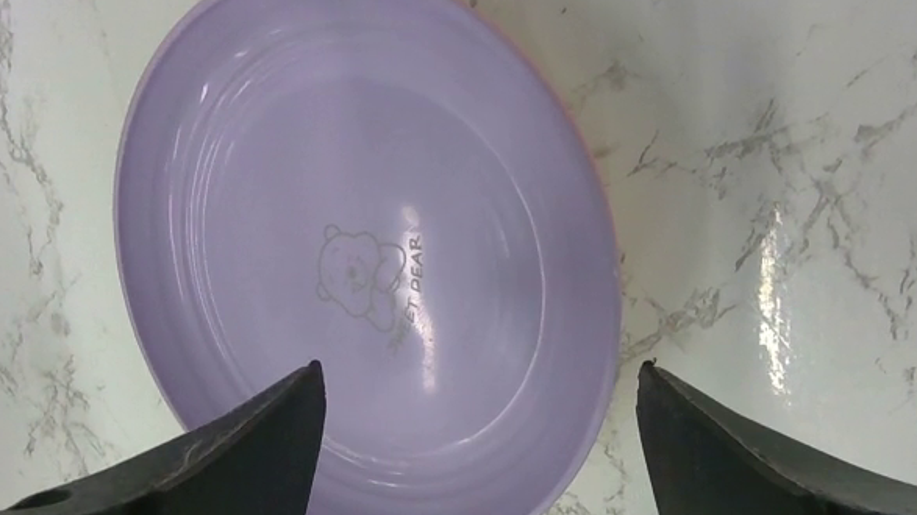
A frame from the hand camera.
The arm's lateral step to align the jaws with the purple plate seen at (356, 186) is 0.047 m left.
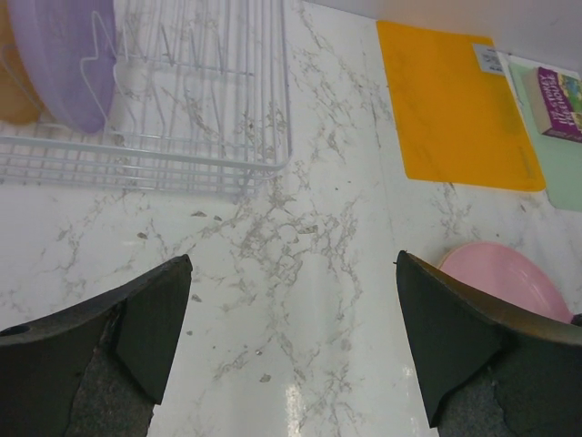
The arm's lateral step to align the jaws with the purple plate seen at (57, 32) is 0.180 m left.
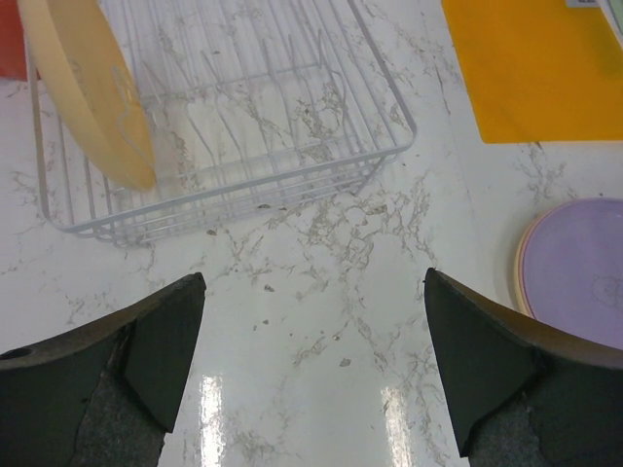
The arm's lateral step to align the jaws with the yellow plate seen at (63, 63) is 0.157 m left.
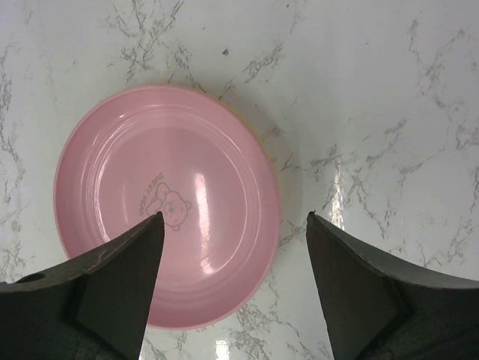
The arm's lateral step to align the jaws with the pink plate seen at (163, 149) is 0.061 m left.
